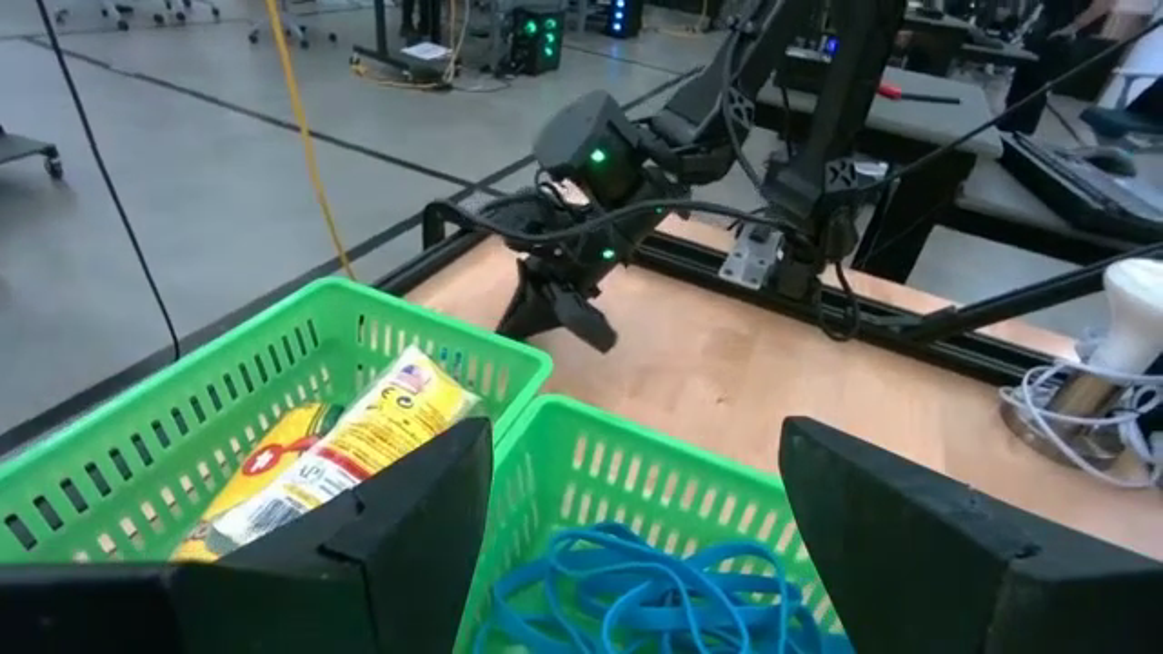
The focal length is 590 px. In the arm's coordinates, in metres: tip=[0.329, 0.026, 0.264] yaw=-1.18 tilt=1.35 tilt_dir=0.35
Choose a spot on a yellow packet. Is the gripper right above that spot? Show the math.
Yellow packet: at (309, 420)
Going straight down, the gripper lands: below the picture
Gap right in the picture: about -0.102 m
Gap up in the picture: about 0.088 m
Picture right, in the arm's axes = (cos(yaw), sin(yaw)) = (cos(-1.18), sin(-1.18)) = (0.381, -0.925)
Picture up, in the arm's axes = (-sin(yaw), cos(yaw)) = (0.925, 0.381)
Move = gap right * picture right + gap up * picture up = -0.102 * (0.381, -0.925) + 0.088 * (0.925, 0.381) = (0.043, 0.128) m
Goal = tip + move = (0.329, 0.026) + (0.043, 0.128) = (0.372, 0.154) m
Length of the move = sqrt(0.043^2 + 0.128^2) = 0.135 m
Lined up (within 0.02 m)? 0.135 >= 0.02, so no
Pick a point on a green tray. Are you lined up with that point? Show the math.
Green tray: at (111, 487)
Going straight down, the gripper lands: below the picture
Gap right in the picture: about -0.147 m
Gap up in the picture: about 0.044 m
Picture right, in the arm's axes = (cos(yaw), sin(yaw)) = (cos(-1.18), sin(-1.18)) = (0.381, -0.925)
Picture up, in the arm's axes = (-sin(yaw), cos(yaw)) = (0.925, 0.381)
Move = gap right * picture right + gap up * picture up = -0.147 * (0.381, -0.925) + 0.044 * (0.925, 0.381) = (-0.015, 0.153) m
Goal = tip + move = (0.329, 0.026) + (-0.015, 0.153) = (0.314, 0.179) m
Length of the move = sqrt((-0.015)^2 + 0.153^2) = 0.154 m
Lined up (within 0.02 m)? 0.154 >= 0.02, so no
